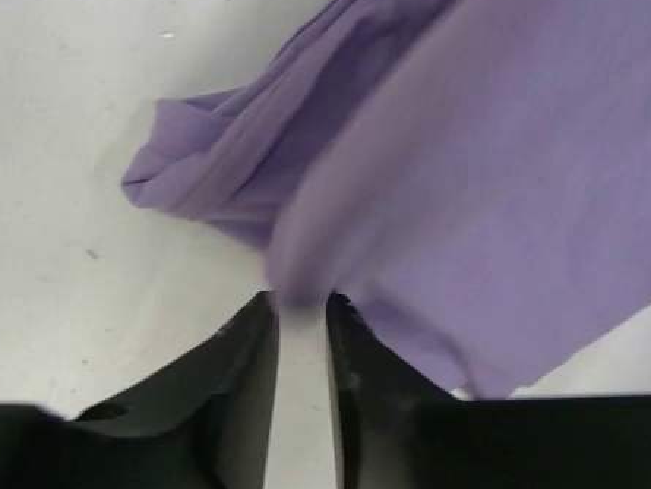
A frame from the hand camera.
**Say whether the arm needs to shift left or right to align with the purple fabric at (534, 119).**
right

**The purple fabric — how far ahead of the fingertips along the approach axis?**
7 cm

